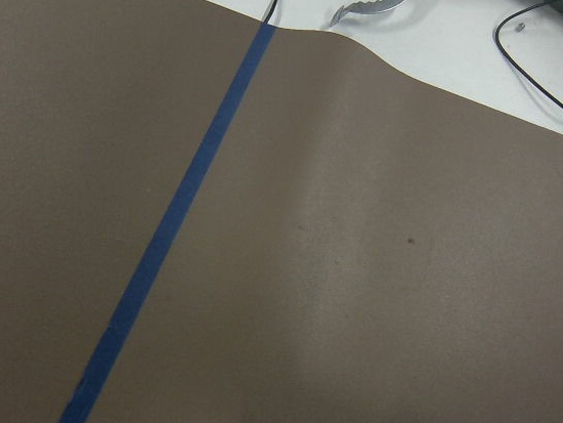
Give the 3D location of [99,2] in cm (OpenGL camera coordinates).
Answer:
(-11.3, 13.0, -29.9)

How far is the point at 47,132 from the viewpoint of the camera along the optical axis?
0.25 m

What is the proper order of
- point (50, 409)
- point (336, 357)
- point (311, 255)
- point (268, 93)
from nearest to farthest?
point (50, 409), point (336, 357), point (311, 255), point (268, 93)

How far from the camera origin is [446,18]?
514mm

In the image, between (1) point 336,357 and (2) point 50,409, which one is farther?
(1) point 336,357

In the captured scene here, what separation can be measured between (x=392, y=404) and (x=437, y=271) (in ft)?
0.24

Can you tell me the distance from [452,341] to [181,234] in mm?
145

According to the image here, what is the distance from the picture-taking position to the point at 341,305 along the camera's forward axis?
0.765 ft

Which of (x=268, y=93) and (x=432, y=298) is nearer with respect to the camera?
(x=432, y=298)

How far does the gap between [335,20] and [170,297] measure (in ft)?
1.18

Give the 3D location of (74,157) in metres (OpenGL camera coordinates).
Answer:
(-0.107, 0.028, -0.246)

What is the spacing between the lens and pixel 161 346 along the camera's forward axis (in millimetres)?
210

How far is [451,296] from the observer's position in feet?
0.81

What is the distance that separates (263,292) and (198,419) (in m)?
0.06

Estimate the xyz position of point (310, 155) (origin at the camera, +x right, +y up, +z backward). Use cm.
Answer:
(1.7, 3.2, -27.2)

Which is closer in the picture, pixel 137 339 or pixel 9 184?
pixel 137 339

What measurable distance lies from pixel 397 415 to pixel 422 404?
0.01 m

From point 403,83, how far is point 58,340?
0.812 feet

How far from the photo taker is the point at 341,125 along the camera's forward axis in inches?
11.25

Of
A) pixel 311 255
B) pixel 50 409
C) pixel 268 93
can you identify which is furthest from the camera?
pixel 268 93

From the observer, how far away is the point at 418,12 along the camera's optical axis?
1.673 feet

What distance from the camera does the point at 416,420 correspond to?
0.21m

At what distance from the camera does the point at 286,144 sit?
10.72 inches
